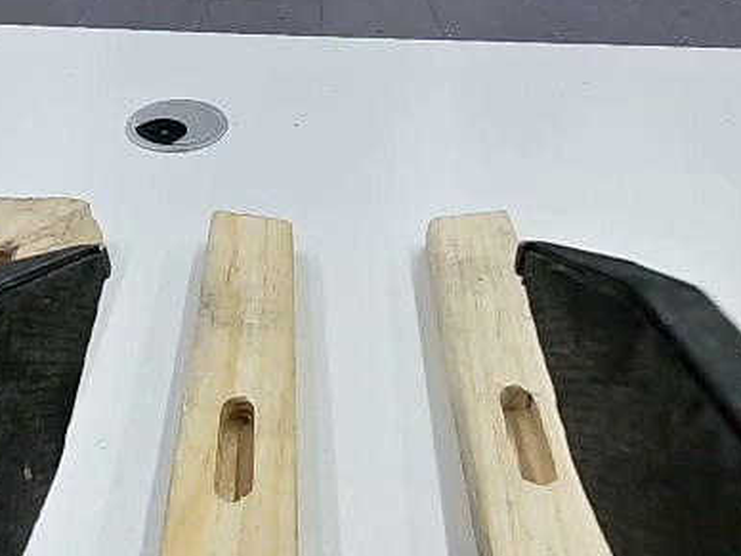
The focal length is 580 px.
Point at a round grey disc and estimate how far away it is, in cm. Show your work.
Position in the image: (172, 127)
Edge pixels: (127, 126), (226, 126)
Apparent span = 226 - 127 = 99 px
Physical span ≈ 5.8 cm
Depth = focal length * physical span / apparent span = 580 * 5.8 / 99 = 34.0 cm
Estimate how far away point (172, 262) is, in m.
0.257
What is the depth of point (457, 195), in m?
0.301
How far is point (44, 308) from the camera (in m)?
0.081
